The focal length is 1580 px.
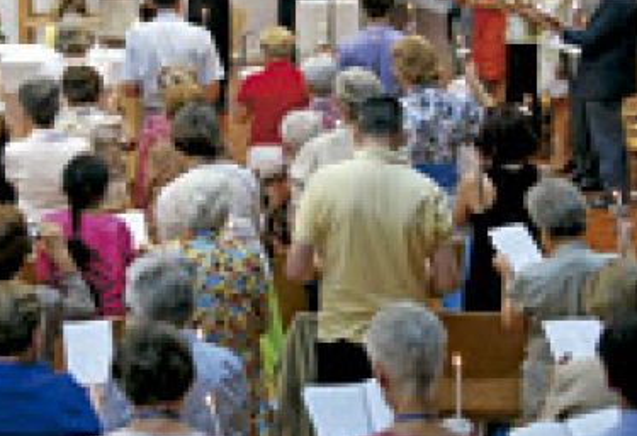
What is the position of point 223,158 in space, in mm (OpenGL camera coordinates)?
(-338, 211, -5585)

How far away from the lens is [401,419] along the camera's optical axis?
11.1 feet

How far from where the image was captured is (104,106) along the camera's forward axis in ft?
29.9

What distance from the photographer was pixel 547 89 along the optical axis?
34.6 ft

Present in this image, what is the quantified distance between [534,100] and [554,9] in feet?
3.81

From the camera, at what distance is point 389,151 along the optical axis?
4.97 m

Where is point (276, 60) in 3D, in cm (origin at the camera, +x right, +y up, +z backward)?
(-21, 79, -782)

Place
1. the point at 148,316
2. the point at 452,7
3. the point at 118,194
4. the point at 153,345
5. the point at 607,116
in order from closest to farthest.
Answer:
the point at 153,345
the point at 148,316
the point at 118,194
the point at 607,116
the point at 452,7

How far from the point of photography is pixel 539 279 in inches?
185

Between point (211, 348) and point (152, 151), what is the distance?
195 centimetres

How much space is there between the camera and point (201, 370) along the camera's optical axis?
4.03m

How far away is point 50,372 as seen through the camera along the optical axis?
3597 mm

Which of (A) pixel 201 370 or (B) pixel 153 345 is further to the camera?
(A) pixel 201 370

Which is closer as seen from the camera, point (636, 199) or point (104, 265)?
point (104, 265)

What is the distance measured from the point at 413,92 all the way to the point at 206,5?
6604mm

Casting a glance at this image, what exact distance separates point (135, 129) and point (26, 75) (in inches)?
31.6

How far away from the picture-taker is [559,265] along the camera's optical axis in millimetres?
4695

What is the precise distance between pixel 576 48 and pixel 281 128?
237 centimetres

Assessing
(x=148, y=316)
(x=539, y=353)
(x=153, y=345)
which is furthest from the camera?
(x=539, y=353)

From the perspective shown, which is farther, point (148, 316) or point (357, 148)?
point (357, 148)

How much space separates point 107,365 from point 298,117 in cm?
265

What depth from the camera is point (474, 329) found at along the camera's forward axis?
16.5ft

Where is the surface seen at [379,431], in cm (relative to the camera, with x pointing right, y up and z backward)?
(14, -48, -356)
